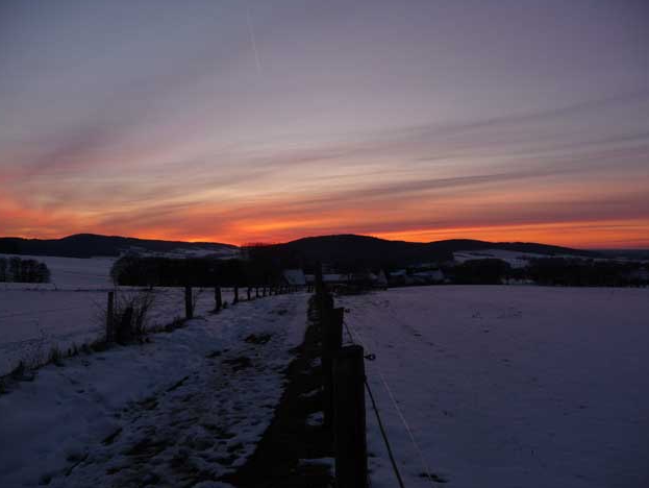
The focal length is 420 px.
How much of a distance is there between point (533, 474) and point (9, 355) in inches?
482

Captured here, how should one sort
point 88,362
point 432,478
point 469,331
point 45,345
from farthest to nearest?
point 469,331 > point 45,345 > point 88,362 > point 432,478

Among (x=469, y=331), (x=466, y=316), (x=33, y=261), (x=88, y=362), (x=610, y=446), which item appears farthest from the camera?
(x=33, y=261)

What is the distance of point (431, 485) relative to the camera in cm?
459

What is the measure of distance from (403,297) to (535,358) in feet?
115

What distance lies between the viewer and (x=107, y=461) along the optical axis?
5.11 meters

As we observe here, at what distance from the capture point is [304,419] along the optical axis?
6.37m

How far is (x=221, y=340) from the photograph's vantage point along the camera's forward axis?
13425 millimetres

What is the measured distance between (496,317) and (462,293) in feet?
104

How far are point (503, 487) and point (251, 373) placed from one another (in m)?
5.91

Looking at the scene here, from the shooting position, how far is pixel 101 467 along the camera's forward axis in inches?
195

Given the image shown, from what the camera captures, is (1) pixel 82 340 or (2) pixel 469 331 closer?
(1) pixel 82 340

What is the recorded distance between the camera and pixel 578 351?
1258 centimetres

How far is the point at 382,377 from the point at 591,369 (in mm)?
5462

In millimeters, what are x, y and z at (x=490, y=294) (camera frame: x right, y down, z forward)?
(19397, 5967, 48686)

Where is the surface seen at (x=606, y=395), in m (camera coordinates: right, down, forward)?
(5.48, 2.95, 8.05)

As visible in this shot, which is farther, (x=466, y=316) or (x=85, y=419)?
(x=466, y=316)

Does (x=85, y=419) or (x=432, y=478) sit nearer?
(x=432, y=478)

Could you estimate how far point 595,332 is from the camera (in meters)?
17.0

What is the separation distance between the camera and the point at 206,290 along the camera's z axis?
55470mm

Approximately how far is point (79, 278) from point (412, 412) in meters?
84.4

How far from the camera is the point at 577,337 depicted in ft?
51.1

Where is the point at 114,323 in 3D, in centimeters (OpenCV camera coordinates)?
(-549, 209, 1091)
